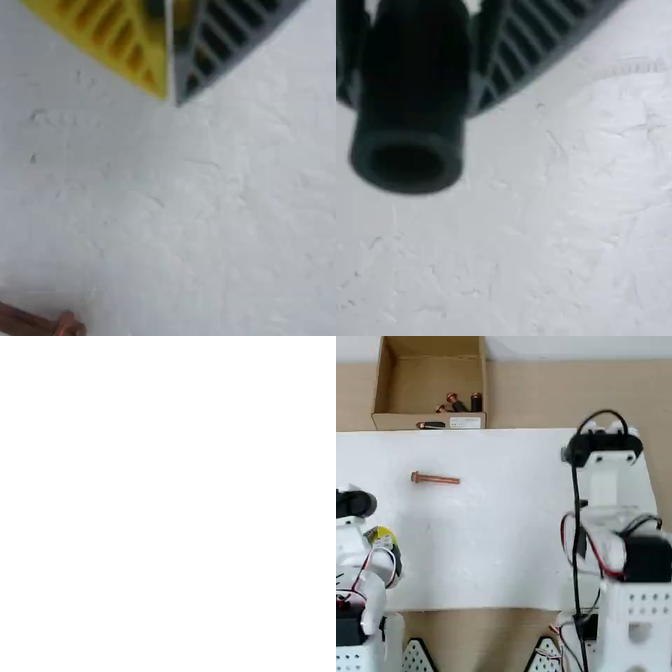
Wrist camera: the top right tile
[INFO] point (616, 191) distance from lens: 26.0 cm
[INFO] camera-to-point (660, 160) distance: 25.8 cm
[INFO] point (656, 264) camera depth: 25.7 cm
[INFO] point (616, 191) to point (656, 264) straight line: 6.3 cm
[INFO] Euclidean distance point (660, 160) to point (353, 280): 27.4 cm
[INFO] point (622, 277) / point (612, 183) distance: 7.4 cm
